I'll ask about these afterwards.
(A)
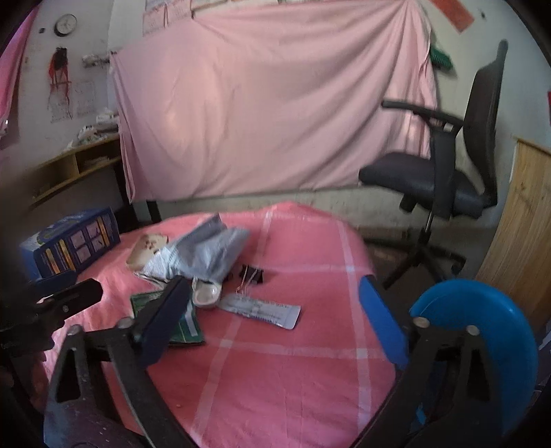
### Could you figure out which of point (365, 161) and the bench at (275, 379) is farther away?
point (365, 161)

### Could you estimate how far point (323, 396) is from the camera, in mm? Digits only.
100

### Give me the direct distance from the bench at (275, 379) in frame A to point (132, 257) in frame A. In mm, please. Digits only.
246

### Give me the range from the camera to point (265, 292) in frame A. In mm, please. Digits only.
196

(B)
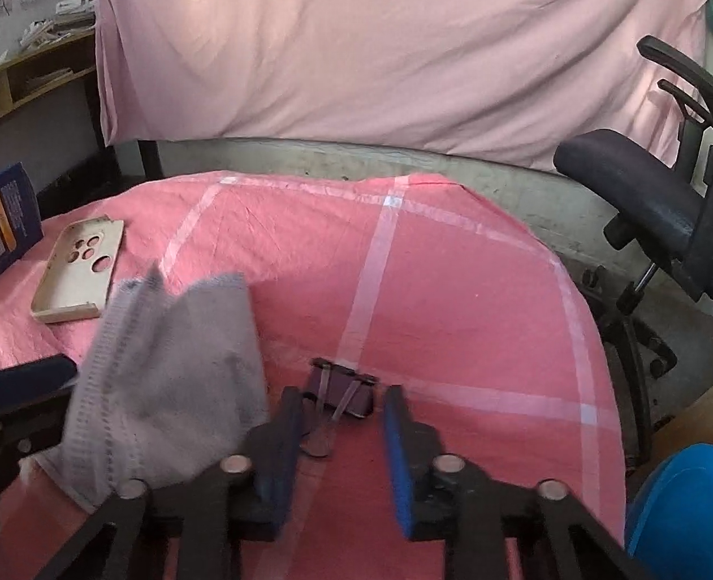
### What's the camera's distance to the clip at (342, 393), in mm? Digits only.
115

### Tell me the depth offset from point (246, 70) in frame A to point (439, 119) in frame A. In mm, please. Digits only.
-567

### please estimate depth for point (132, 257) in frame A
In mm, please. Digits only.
248

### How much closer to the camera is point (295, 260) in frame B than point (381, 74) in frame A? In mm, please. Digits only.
600

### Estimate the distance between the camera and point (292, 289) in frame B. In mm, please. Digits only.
150

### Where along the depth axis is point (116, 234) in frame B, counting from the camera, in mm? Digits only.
174

